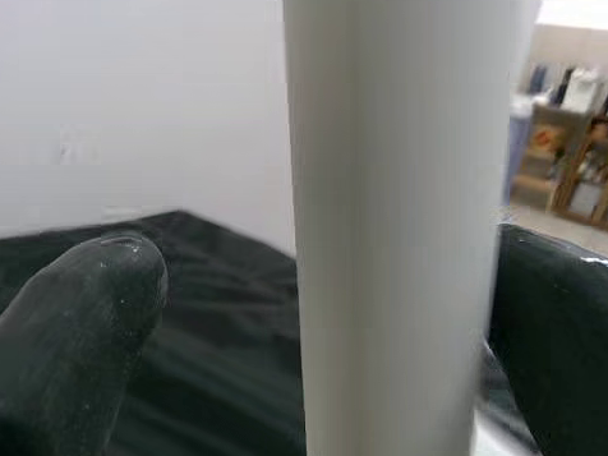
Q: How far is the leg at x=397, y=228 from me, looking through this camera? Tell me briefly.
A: 0.068 m or so.
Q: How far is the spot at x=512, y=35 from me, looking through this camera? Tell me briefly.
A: 0.067 m or so.
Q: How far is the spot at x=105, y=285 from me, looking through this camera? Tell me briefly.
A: 0.073 m or so.
